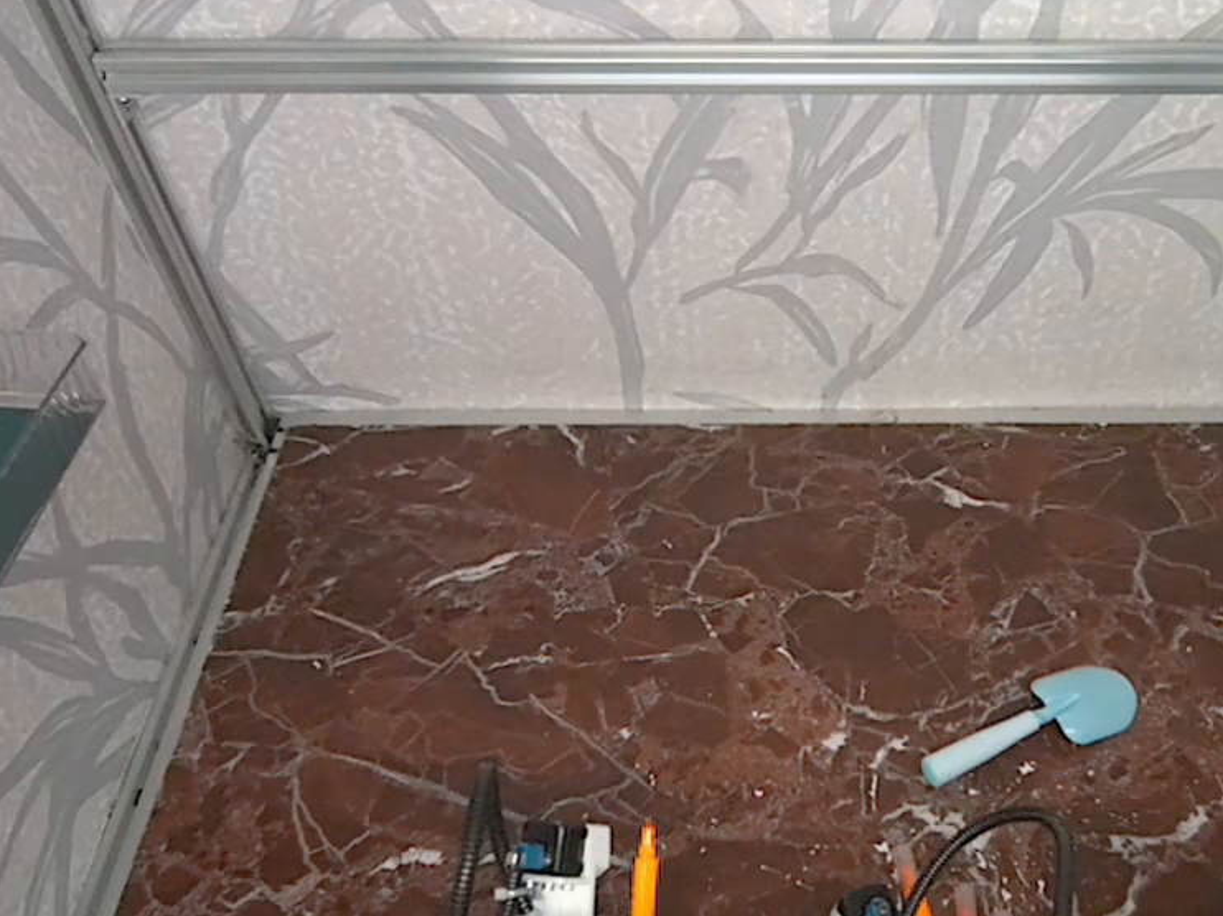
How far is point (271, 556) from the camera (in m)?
1.133
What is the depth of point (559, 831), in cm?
70.4
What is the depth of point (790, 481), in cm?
119.1
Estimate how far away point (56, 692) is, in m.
0.957
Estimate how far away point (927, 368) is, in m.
1.241
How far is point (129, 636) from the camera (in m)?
1.062
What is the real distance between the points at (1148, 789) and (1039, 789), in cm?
8.8
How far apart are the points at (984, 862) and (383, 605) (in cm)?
57.3
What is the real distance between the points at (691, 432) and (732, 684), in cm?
30.6
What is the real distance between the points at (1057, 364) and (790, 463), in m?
0.294
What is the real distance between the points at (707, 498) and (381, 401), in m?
0.374
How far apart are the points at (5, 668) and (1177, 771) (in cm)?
90.3
